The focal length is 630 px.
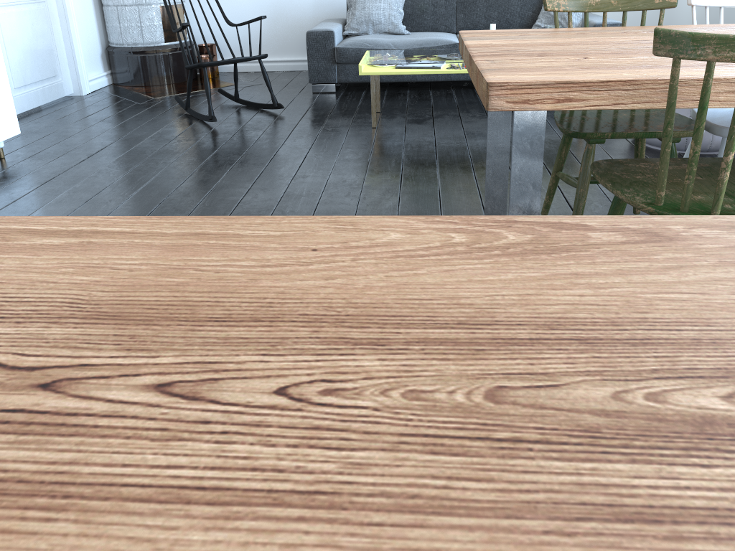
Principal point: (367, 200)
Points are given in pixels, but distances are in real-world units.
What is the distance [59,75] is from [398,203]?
362 centimetres

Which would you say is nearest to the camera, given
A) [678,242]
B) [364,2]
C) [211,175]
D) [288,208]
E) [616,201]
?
[678,242]

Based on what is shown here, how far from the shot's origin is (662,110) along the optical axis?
2.19m

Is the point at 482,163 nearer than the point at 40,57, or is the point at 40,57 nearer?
the point at 482,163

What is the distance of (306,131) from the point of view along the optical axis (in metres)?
3.86

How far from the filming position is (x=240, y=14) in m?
5.94

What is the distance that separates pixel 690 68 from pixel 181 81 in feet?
16.3

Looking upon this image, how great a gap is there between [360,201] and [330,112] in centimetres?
176

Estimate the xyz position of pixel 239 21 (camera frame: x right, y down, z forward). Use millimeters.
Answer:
(-1208, -1689, 5961)

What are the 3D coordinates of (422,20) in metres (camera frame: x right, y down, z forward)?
(0.47, -1.54, 5.40)

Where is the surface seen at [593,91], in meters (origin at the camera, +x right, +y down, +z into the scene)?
(0.46, -0.22, 1.29)

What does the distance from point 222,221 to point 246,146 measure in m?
3.45

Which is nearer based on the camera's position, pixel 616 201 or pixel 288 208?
pixel 616 201

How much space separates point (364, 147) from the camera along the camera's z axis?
3.48m

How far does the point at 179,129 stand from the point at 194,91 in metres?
1.31

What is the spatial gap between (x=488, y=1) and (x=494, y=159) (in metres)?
3.51

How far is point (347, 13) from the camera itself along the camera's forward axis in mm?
5291

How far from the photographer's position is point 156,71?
18.1 ft

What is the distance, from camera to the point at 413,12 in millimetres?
5394

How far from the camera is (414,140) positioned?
3578 millimetres

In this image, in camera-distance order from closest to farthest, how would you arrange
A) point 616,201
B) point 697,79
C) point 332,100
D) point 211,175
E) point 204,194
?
point 697,79 < point 616,201 < point 204,194 < point 211,175 < point 332,100

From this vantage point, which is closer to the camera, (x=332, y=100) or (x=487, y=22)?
(x=332, y=100)

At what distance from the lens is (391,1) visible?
204 inches
